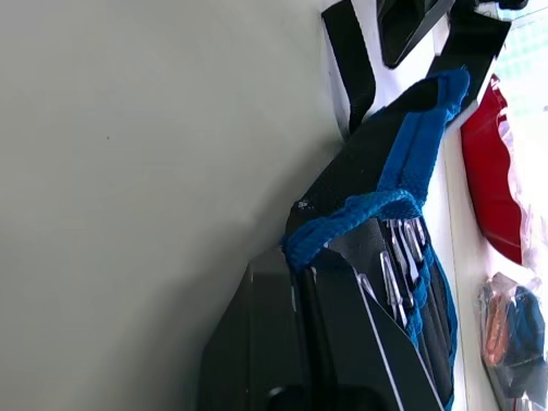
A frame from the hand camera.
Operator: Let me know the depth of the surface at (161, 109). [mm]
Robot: approx. 90 mm
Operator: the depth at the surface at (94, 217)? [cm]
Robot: approx. 7.1 cm
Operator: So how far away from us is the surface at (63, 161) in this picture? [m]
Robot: approx. 0.068 m
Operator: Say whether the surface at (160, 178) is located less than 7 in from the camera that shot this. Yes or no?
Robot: yes
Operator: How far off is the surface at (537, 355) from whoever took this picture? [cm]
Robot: approx. 37.7 cm
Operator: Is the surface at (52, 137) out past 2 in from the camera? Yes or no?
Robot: yes
